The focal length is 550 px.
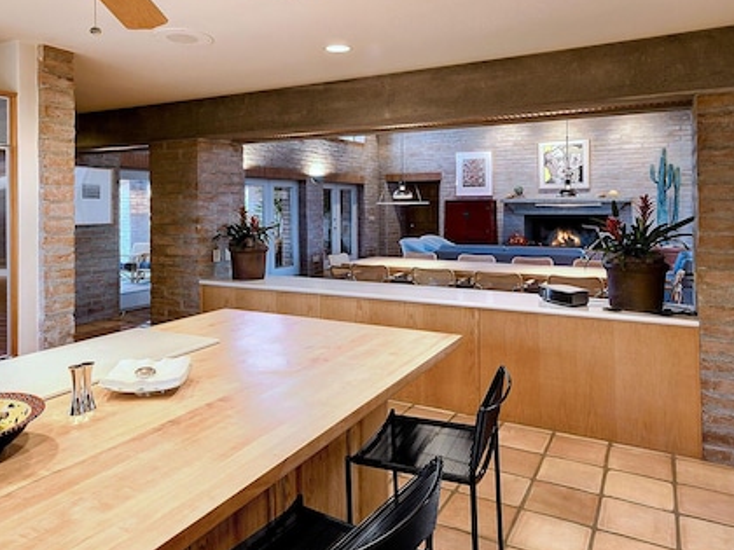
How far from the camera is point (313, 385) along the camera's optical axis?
65.3 inches

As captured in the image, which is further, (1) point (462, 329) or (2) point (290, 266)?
(2) point (290, 266)

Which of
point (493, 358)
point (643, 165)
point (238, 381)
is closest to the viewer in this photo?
point (238, 381)

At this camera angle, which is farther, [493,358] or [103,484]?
[493,358]

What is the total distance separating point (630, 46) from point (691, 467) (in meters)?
2.29

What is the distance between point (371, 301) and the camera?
3954 millimetres

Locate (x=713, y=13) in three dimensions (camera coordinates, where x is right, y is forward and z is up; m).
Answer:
(1.65, 2.73, 1.26)

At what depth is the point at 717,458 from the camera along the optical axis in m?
3.09

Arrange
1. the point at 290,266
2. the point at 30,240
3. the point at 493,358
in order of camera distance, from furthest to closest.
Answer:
the point at 290,266 → the point at 493,358 → the point at 30,240

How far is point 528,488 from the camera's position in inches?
110

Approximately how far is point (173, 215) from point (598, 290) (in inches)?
147

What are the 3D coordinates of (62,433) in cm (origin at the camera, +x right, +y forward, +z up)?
(-72, 126, -37)

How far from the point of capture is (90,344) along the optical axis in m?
2.10

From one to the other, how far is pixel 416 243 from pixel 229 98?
4806 mm

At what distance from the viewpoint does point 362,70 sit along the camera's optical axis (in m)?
3.68

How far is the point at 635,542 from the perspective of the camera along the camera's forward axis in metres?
2.35

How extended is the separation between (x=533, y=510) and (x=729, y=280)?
1587 mm

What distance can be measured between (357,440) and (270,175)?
5.44m

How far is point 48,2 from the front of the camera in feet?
7.90

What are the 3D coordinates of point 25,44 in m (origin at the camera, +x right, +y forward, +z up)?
(-1.94, 2.97, 1.31)

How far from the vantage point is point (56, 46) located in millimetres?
3049

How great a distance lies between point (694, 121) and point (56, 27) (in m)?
3.41

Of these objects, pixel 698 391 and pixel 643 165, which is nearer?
pixel 698 391
